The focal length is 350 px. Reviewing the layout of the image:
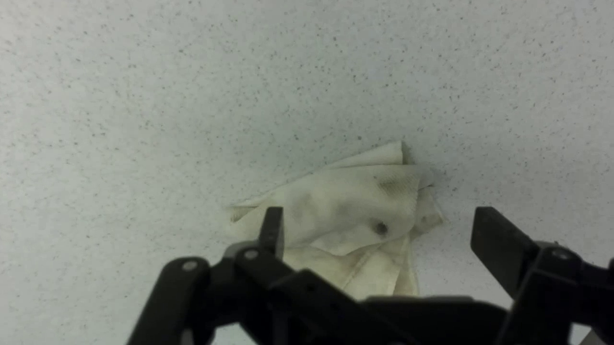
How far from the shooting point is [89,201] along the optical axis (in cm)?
27.8

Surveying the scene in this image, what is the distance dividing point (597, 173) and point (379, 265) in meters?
0.209

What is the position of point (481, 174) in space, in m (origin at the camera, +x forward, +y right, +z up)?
(0.300, 0.147, -0.001)

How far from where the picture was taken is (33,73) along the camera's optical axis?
0.233m

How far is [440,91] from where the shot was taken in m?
0.266

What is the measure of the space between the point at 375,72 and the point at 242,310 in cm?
19.8

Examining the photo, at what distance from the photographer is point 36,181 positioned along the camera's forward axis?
26.6 cm

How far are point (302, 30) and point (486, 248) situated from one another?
178mm

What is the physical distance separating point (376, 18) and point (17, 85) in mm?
246

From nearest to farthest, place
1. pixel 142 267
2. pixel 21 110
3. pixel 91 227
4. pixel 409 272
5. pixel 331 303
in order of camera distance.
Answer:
pixel 331 303 < pixel 21 110 < pixel 91 227 < pixel 142 267 < pixel 409 272

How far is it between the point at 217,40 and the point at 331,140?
11.0 cm

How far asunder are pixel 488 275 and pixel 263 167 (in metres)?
0.252

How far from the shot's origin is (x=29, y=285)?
306mm

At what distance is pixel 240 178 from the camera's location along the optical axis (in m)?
0.284

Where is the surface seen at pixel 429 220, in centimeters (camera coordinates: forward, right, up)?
(31.5, 10.9, -4.2)

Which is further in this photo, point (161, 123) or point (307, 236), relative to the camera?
point (307, 236)

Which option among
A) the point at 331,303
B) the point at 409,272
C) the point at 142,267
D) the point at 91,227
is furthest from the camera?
the point at 409,272

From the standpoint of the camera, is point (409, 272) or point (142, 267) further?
point (409, 272)

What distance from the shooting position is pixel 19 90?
9.32 inches

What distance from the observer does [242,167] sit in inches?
11.02

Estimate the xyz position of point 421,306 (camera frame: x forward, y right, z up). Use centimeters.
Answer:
(9.4, 3.0, -3.5)

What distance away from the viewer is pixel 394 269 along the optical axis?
13.08 inches

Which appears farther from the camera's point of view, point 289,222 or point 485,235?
point 289,222
